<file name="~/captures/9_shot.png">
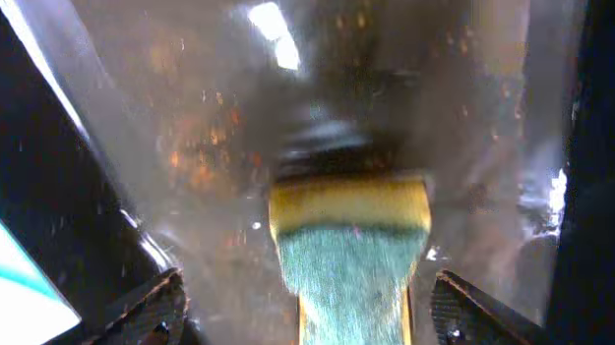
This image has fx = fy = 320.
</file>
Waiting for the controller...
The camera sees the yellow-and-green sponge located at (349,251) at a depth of 10 cm.
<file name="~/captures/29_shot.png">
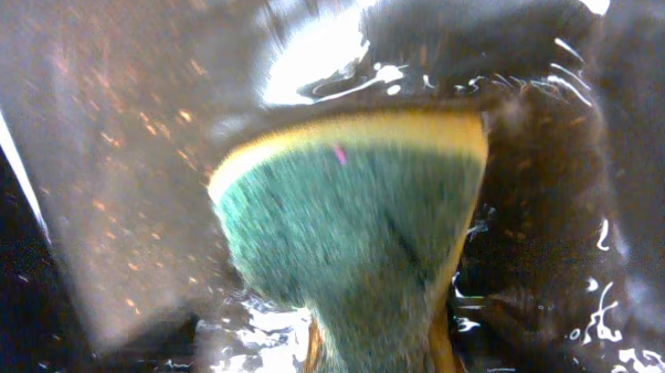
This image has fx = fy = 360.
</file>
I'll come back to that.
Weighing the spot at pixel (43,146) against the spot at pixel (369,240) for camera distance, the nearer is the spot at pixel (369,240).
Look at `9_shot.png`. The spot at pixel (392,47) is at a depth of 10 cm.
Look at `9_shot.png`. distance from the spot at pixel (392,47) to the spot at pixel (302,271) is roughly 8 cm
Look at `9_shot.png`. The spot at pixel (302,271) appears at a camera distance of 11 cm.
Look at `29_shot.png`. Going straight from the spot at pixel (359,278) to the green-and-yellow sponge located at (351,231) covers 1 cm.
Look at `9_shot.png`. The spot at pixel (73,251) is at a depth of 12 cm.
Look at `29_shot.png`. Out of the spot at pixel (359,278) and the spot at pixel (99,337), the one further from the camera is the spot at pixel (99,337).
